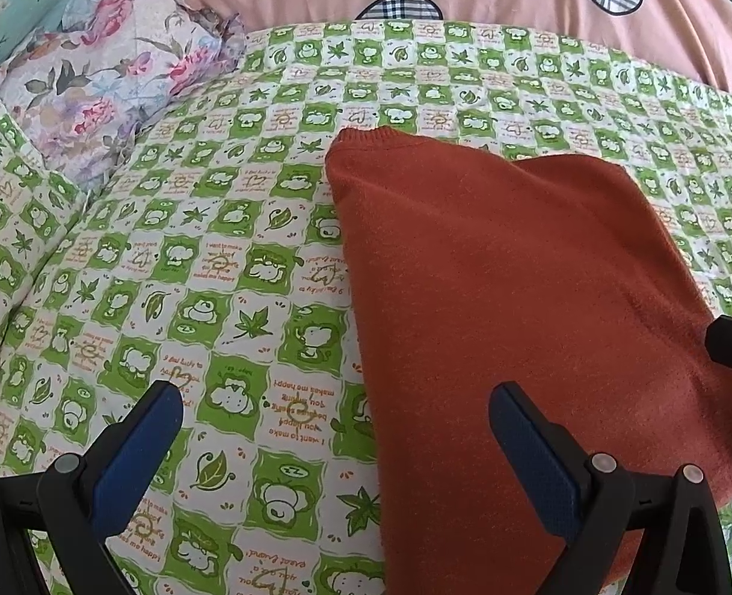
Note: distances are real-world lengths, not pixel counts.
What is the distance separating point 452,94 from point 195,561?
17.70 inches

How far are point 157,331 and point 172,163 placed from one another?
20.7 cm

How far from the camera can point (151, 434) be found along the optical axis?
0.265ft

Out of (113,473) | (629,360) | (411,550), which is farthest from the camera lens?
(629,360)

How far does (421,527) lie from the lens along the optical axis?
0.134m

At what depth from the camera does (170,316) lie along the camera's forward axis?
0.229 m

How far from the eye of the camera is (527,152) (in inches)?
11.90

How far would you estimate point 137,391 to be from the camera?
19.8 cm

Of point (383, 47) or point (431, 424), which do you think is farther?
point (383, 47)

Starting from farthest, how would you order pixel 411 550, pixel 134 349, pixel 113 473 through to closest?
pixel 134 349
pixel 411 550
pixel 113 473

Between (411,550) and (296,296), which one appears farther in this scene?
(296,296)

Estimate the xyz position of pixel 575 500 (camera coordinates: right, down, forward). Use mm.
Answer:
(40, 38, 54)

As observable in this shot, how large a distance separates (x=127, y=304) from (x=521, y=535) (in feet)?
0.934

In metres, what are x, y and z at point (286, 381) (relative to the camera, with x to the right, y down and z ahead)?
(-0.044, 0.048, 0.204)

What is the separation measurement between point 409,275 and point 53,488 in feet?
0.559

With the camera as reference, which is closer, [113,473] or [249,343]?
[113,473]

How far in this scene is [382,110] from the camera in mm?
339

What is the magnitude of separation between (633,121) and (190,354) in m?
0.520

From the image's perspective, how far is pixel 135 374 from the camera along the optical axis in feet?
0.672

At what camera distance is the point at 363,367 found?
0.177 metres

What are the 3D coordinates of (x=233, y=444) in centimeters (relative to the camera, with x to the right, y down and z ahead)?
(-7.0, 8.1, 18.2)

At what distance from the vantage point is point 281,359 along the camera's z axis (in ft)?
0.691

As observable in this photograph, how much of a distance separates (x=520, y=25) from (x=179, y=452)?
1.942 ft
